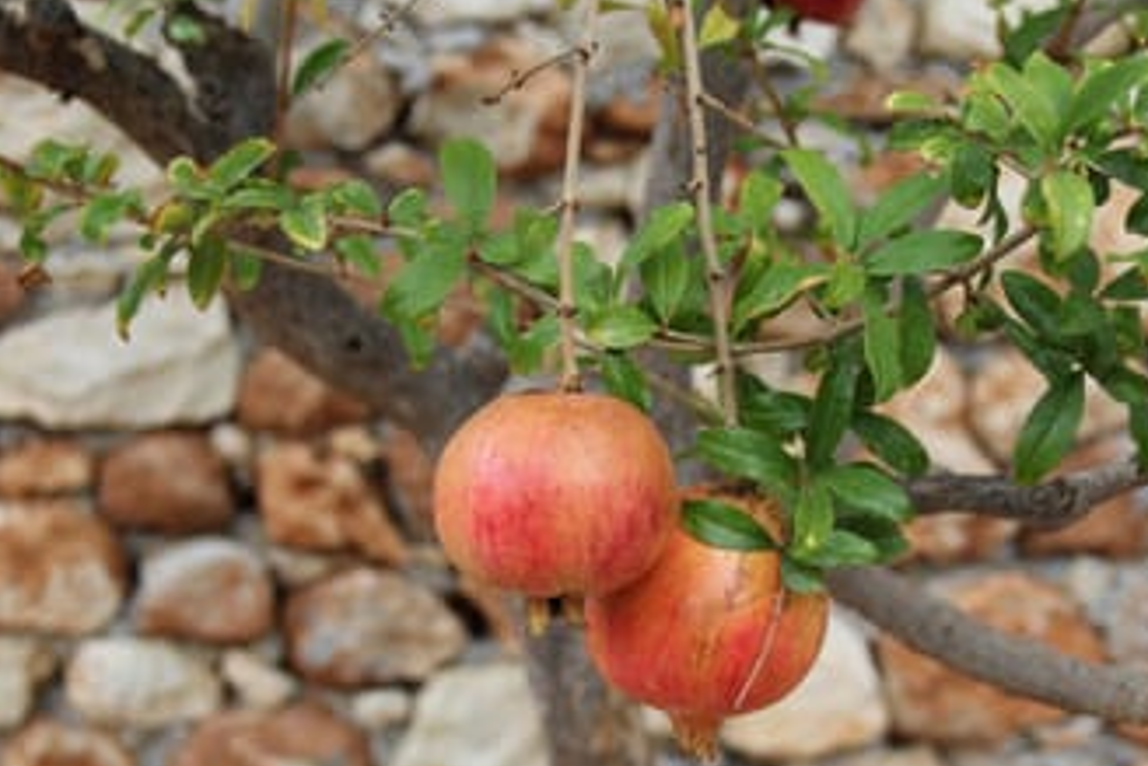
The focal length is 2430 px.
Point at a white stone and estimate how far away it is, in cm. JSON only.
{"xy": [113, 369], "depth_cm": 162.7}
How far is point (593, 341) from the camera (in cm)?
96.9
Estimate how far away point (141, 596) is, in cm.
164.3
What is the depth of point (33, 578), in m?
1.622
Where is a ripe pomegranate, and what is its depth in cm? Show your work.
Pixel: (708, 631)
Edges: (596, 662), (827, 599)
Apparent size = √((827 - 596)² + (662 - 599)²) = 239 px
Physical size ≈ 9.6 cm
Depth = focal length · physical size / apparent size = 2430 · 9.6 / 239 = 97.6 cm
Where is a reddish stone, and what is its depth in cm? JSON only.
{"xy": [19, 568], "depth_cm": 162.0}
